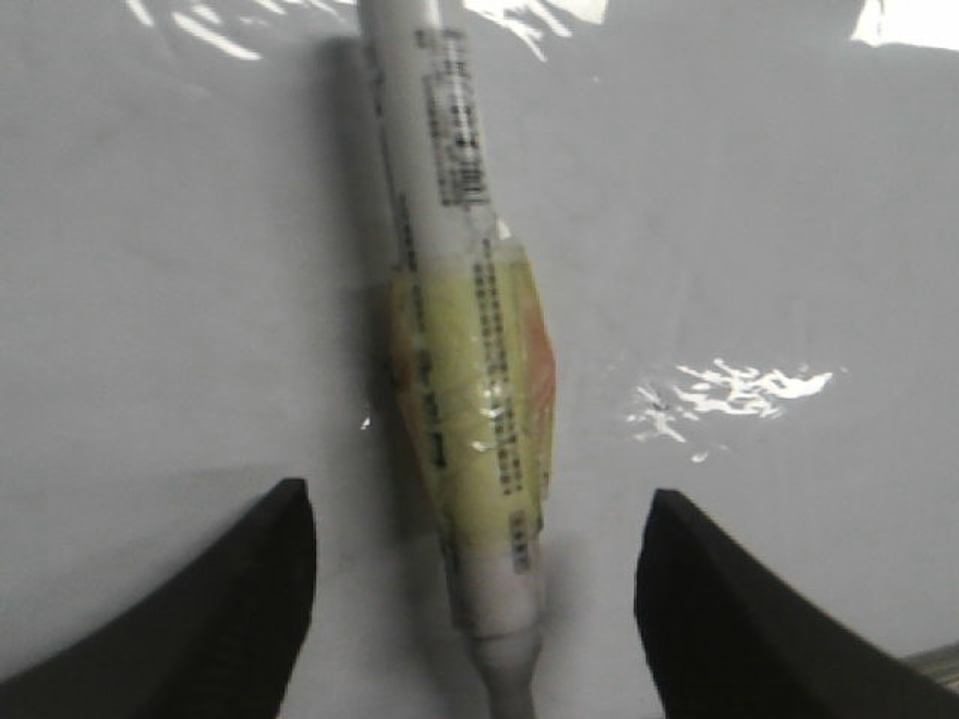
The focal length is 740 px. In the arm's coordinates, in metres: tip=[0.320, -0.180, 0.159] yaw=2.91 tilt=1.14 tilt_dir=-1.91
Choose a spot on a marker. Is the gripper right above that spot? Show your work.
Marker: at (466, 390)
Where the gripper would land: (477, 539)
Offset right in the picture ≈ -0.009 m
Offset up in the picture ≈ 0.008 m
Picture right, in the arm's axes = (cos(yaw), sin(yaw)) = (cos(2.91), sin(2.91)) = (-0.973, 0.230)
Picture up, in the arm's axes = (-sin(yaw), cos(yaw)) = (-0.230, -0.973)
Move = offset right × picture right + offset up × picture up = -0.009 × (-0.973, 0.230) + 0.008 × (-0.230, -0.973) = (0.007, -0.010) m
Goal = tip + move = (0.320, -0.180) + (0.007, -0.010) = (0.327, -0.190) m
Length of the move = √(0.007² + (-0.010)²) = 0.012 m
Lined up (within 0.02 m)? 0.012 < 0.02, so yes
